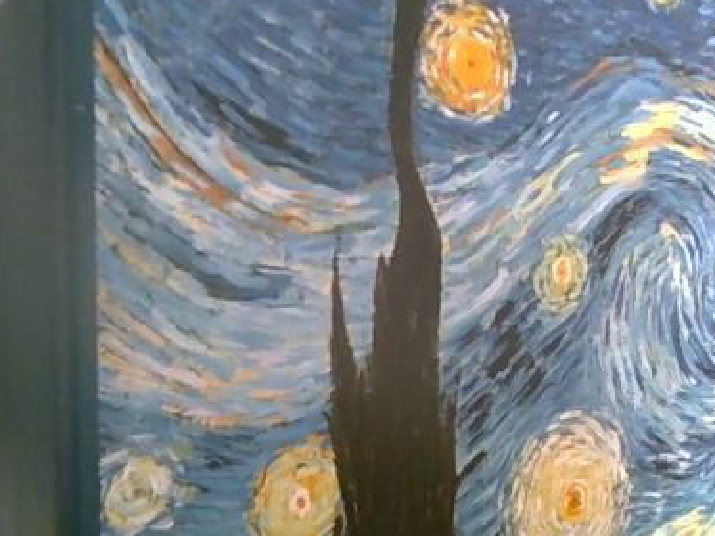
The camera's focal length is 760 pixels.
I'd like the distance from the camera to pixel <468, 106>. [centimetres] 7.9 centimetres
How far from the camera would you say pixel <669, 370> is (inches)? 4.0 inches
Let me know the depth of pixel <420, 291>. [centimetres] 7.7 centimetres
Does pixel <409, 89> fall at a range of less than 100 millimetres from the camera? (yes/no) Yes
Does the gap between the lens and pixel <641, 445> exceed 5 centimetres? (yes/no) Yes
